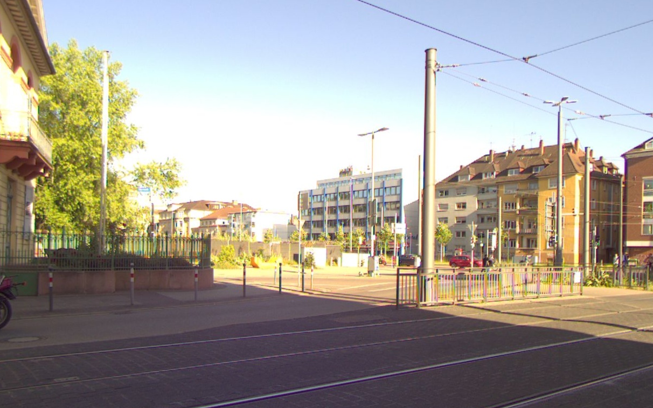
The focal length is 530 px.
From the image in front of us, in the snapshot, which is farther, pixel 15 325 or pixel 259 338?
pixel 15 325

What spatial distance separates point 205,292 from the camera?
606 inches

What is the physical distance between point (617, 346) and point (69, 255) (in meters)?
13.5

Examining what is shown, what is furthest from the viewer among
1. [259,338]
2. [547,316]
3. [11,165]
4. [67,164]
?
[67,164]

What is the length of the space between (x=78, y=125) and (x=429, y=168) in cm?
4867

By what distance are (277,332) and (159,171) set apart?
53.4 meters

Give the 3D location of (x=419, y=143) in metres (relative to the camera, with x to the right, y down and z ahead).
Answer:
(2.39, -1.50, 14.32)

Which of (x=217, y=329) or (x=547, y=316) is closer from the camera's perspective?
(x=217, y=329)

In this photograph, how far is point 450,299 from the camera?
1410 cm

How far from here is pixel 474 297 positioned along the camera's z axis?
586 inches

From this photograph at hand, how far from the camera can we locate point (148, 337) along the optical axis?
770cm

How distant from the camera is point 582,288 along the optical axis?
19662mm

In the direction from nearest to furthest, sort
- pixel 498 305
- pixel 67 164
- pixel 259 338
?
pixel 259 338, pixel 498 305, pixel 67 164

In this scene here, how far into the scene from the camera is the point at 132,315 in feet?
35.0

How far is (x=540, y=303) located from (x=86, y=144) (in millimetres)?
46090

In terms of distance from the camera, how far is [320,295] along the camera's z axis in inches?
621

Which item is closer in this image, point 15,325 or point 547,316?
point 15,325

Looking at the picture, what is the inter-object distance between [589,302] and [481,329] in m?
7.36

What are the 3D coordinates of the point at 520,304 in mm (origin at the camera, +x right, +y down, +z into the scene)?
(4997, 2518, 14182)

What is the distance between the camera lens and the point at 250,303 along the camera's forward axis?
528 inches

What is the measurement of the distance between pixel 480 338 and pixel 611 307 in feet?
24.5

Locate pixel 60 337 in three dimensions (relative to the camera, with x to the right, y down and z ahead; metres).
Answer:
(-4.12, 1.97, 7.72)

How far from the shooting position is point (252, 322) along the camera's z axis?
9.29 meters
